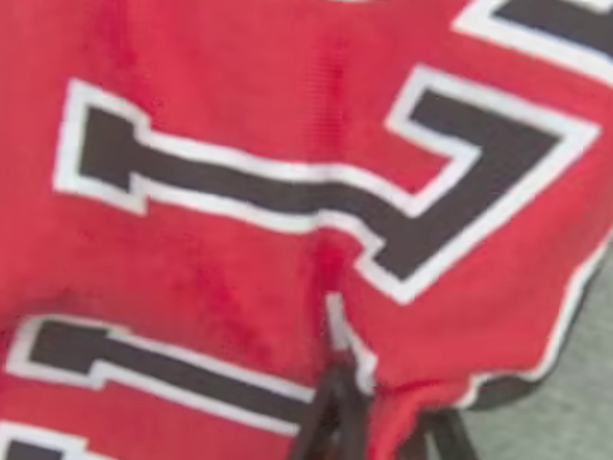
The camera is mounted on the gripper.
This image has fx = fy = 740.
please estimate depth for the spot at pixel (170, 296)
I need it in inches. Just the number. 4.2
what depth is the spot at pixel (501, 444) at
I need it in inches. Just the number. 4.2
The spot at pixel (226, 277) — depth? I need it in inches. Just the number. 4.1
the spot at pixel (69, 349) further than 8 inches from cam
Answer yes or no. No
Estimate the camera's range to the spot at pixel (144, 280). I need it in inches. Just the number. 4.2
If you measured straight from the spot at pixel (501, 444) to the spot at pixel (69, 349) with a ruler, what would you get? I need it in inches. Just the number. 2.6
